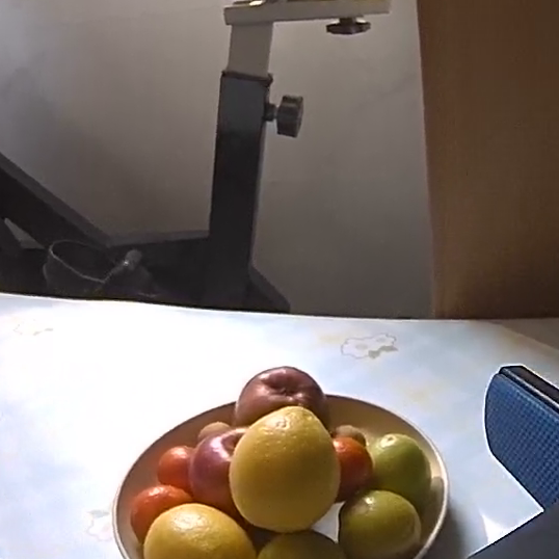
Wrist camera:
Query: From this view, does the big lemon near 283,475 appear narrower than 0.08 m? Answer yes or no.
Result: yes
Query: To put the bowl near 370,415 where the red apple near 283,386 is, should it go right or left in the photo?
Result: left
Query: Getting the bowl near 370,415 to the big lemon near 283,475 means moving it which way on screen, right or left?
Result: left
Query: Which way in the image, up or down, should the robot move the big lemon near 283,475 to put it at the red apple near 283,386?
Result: up
